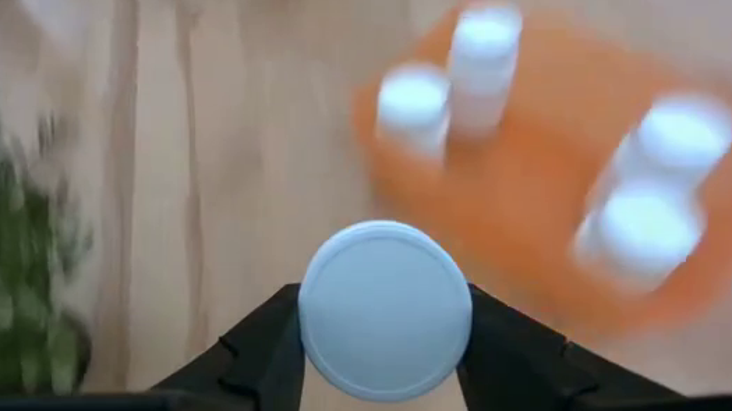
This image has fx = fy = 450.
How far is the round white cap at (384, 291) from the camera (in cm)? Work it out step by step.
True span: about 3.7 cm
Edge pixels: (384, 222), (384, 400)
Apparent span = 400 - 222 = 178 px
Distance = focal length * true span / apparent span = 450 * 3.7 / 178 = 9.4 cm
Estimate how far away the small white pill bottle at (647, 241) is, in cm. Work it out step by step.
True span: about 4.2 cm
Edge pixels: (606, 200), (675, 269)
Apparent span = sqrt((675 - 606)^2 + (269 - 200)^2) = 98 px
Distance = focal length * true span / apparent span = 450 * 4.2 / 98 = 19.3 cm
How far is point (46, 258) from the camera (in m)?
0.15
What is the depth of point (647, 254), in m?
0.20
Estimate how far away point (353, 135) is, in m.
0.32
